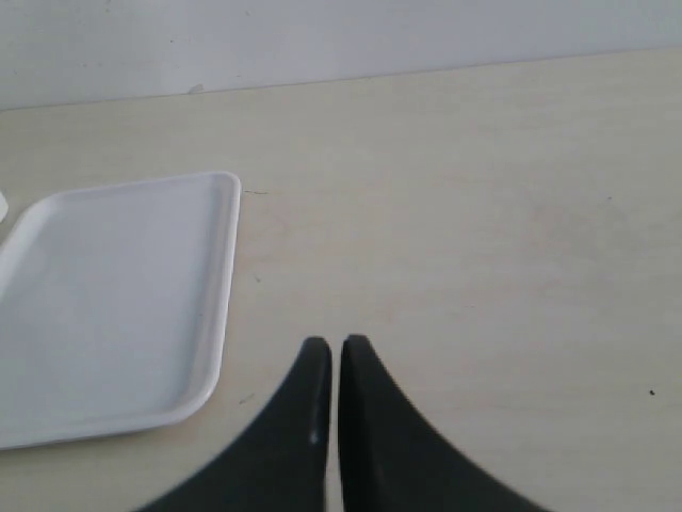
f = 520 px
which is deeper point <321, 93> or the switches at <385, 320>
Can't see any switches
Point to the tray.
<108, 289>
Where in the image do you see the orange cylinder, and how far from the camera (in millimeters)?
Can't see any orange cylinder
